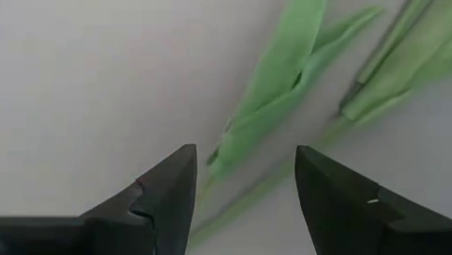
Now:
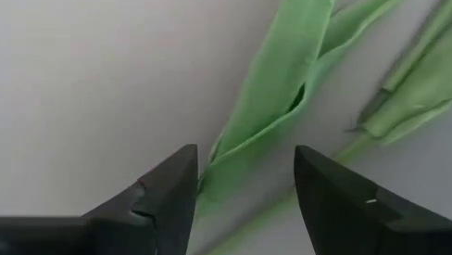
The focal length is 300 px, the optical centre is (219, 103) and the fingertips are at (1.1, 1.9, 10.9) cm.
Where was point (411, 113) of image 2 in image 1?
[378, 100]
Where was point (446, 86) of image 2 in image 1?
[404, 78]
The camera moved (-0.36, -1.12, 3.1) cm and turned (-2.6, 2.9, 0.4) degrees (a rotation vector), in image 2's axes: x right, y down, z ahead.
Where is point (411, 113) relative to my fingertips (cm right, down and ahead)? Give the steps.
Match in image 1: (378, 100)
Lens distortion: small
Corrected for the turn = (378, 100) rotated by (2.6, -2.9, -0.4) degrees = (359, 86)
Parallax in x = 359 - 411 = -52 px
Pixels from centre = 359 - 219 = 140 px
Depth = (focal length * move right - pixels from centre * move ahead) / parallax = (300 * (-0.36) - 140 * 3.1) / (-52) = (-108 - 434) / (-52) = -542 / (-52) = 10.4 cm
Right of the camera = (x - centre x) * depth / focal length = (411 - 219) * 10.4 / 300 = 6.7 cm
Down from the camera = (y - centre y) * depth / focal length = (113 - 103) * 10.4 / 300 = 0.3 cm
Offset = (right, down, depth) - fingertips = (6.7, 0.3, 10.4) - (1.1, 1.9, 10.9) = (5.6, -1.6, -0.5) cm
Between the fingers? no
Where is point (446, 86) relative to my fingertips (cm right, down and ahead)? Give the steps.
Match in image 1: (404, 78)
Lens distortion: small
Corrected for the turn = (404, 78) rotated by (2.6, -2.9, -0.4) degrees = (384, 64)
Parallax in x = 384 - 446 = -62 px
Pixels from centre = 384 - 219 = 165 px
Depth = (focal length * move right - pixels from centre * move ahead) / parallax = (300 * (-0.36) - 165 * 3.1) / (-62) = (-108 - 511.5) / (-62) = -619.5 / (-62) = 10.0 cm
Right of the camera = (x - centre x) * depth / focal length = (446 - 219) * 10.0 / 300 = 7.6 cm
Down from the camera = (y - centre y) * depth / focal length = (86 - 103) * 10.0 / 300 = -0.6 cm
Offset = (right, down, depth) - fingertips = (7.6, -0.6, 10.0) - (1.1, 1.9, 10.9) = (6.5, -2.5, -0.9) cm
Between the fingers? no
